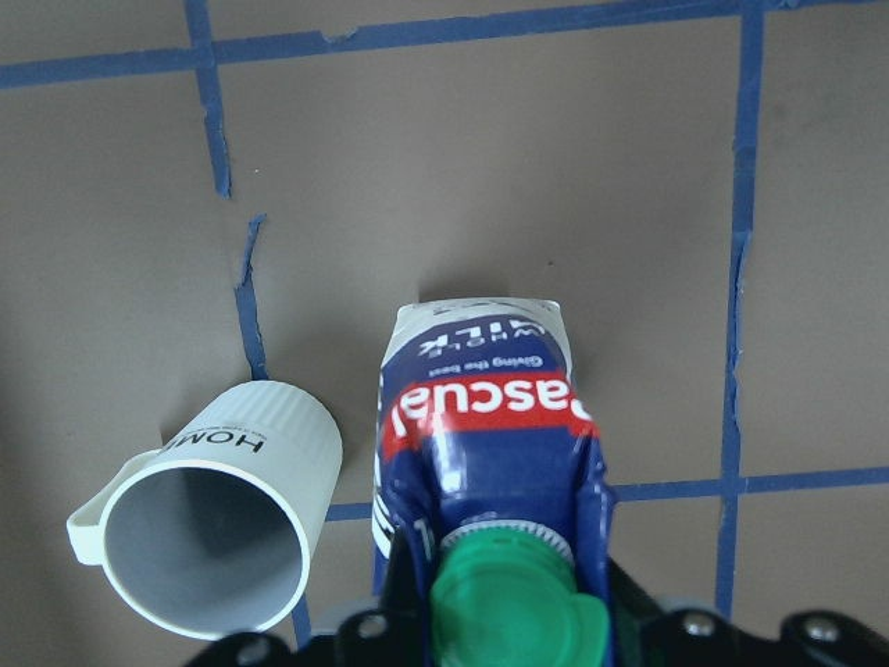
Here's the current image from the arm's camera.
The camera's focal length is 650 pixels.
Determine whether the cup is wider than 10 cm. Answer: no
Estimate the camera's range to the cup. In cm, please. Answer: 31.0 cm
